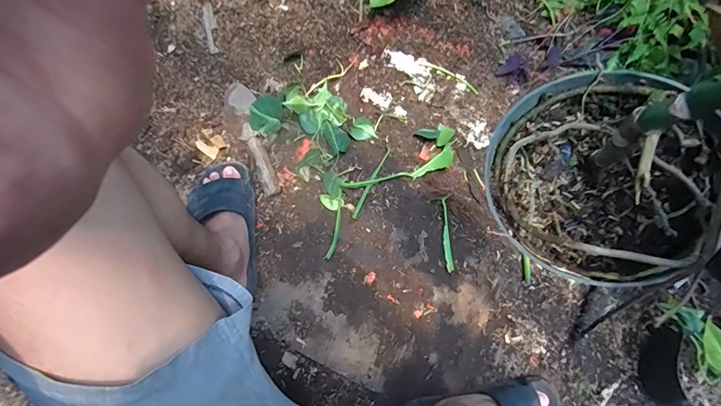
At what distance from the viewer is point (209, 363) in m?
0.368

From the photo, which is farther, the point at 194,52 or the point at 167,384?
the point at 194,52

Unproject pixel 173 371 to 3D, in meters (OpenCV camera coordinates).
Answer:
(-0.162, 0.148, 0.334)

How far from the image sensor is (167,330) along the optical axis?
0.335 m

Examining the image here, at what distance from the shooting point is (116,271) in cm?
29.9

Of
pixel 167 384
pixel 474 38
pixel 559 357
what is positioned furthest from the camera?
pixel 474 38

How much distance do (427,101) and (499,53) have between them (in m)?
0.203

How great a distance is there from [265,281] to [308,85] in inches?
17.39

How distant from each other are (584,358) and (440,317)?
0.931ft

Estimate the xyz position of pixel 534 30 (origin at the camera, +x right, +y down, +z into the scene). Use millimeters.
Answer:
(393, -386, 842)

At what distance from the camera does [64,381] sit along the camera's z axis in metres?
0.283

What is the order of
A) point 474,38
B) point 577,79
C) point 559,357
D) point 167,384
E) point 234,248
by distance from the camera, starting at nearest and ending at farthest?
point 577,79 < point 167,384 < point 234,248 < point 559,357 < point 474,38

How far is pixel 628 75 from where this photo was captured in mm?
282

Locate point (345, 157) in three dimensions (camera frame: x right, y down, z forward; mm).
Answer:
(-28, -91, 776)

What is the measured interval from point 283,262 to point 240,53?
487mm

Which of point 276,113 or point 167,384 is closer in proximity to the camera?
point 167,384

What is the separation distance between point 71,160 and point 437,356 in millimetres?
686

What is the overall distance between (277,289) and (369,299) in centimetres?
17.1

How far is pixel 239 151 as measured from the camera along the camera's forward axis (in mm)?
800

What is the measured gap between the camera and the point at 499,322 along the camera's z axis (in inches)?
27.04

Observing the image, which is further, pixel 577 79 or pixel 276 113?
pixel 276 113

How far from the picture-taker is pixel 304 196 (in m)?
0.762

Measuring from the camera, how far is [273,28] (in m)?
0.885
